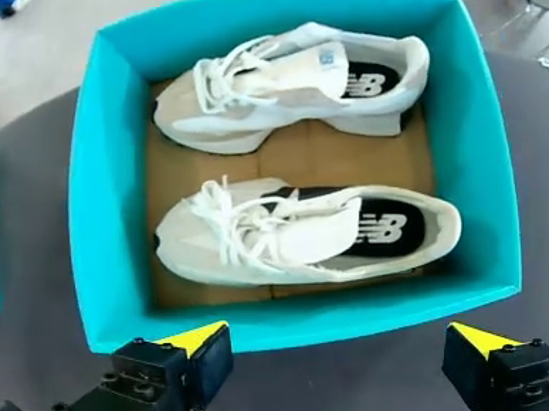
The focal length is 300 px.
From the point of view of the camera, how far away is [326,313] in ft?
0.769

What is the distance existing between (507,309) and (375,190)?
0.285m

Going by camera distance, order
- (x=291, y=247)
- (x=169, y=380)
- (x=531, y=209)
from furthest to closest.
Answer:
(x=531, y=209), (x=291, y=247), (x=169, y=380)

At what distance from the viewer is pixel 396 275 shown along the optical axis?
0.315 meters

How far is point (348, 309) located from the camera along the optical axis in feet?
0.778

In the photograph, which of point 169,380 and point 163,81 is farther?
point 163,81

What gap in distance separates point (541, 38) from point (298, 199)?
7.007 ft

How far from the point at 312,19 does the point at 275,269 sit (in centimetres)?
25.1

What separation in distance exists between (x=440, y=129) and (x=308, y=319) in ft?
0.824

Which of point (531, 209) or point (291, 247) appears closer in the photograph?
point (291, 247)

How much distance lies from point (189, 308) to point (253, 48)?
281mm

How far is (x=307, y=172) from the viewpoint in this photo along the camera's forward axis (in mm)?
334

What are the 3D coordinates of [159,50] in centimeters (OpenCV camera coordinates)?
(-13.9, -17.4, 29.1)

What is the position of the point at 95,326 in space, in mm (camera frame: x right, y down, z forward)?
(-160, 98, 208)

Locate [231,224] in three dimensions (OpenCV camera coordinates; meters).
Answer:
(-0.036, 0.016, 0.247)

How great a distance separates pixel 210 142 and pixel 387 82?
20.0cm

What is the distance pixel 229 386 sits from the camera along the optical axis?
32.3cm

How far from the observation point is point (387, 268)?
0.235 meters

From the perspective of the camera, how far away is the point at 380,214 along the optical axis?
28.3 centimetres

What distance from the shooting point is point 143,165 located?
1.135 feet

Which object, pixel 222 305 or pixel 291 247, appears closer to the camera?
pixel 291 247

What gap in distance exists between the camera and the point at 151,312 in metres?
0.309

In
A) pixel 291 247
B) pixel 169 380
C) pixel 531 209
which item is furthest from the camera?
pixel 531 209
